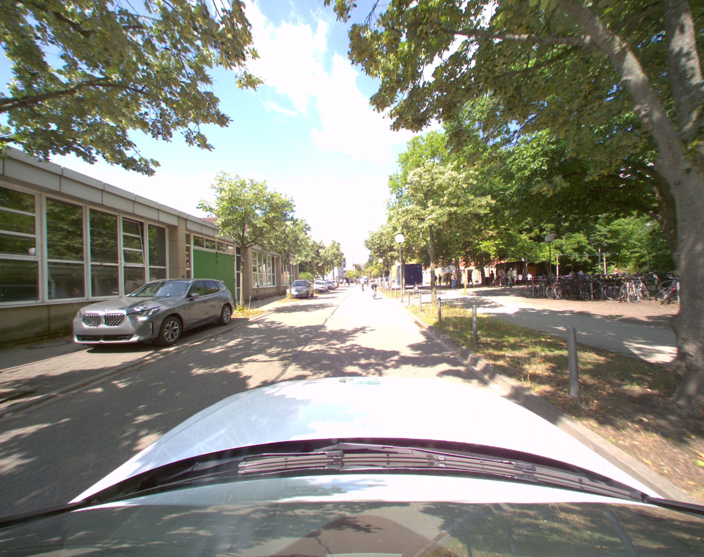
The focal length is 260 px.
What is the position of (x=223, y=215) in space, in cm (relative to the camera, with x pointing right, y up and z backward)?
(-533, 242, -1052)

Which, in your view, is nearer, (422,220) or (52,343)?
(52,343)

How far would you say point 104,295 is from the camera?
9.19 metres

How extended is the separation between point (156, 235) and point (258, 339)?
30.7 ft

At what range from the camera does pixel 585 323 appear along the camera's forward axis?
689 cm

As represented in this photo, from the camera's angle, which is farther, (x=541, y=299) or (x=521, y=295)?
(x=521, y=295)

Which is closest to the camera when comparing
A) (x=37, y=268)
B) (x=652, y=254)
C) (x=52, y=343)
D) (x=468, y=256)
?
(x=52, y=343)

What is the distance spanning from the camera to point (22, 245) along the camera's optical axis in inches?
281

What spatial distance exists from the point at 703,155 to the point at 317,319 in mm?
9609

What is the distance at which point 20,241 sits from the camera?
7.34 metres

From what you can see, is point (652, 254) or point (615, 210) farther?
point (652, 254)

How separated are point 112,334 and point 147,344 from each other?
982 mm

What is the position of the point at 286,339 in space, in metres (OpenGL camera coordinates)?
(-1.87, -1.63, -6.97)

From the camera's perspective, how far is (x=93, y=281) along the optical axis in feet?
28.5

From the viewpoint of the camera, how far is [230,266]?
18018 mm

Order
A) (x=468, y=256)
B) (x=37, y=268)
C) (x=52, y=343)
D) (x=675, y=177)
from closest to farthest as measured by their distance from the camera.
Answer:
(x=675, y=177), (x=52, y=343), (x=37, y=268), (x=468, y=256)

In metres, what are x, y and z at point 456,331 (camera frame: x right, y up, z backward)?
(2.58, -1.41, -6.86)

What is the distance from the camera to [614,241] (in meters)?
25.9

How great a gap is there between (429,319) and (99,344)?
866 cm

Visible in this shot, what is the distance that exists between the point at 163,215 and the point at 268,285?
46.6ft

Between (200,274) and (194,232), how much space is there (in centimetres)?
232

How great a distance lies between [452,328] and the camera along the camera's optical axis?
716cm

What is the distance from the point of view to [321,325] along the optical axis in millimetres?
8937
